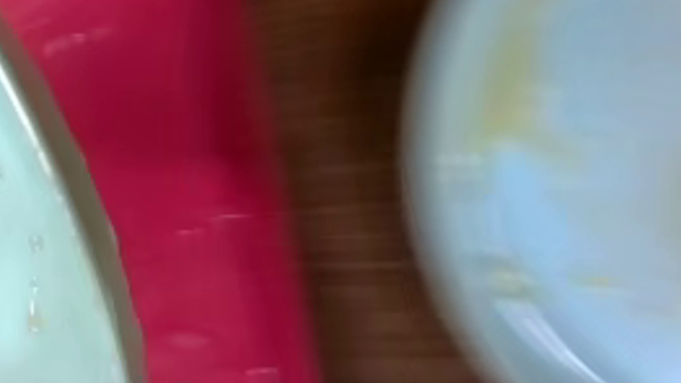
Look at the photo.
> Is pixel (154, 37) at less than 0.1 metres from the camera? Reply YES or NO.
NO
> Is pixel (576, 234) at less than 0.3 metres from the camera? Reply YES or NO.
YES
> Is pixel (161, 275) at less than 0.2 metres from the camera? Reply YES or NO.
NO
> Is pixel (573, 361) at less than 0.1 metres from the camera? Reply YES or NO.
NO
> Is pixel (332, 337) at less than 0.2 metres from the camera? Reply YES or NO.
NO
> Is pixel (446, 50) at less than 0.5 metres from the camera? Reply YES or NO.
YES
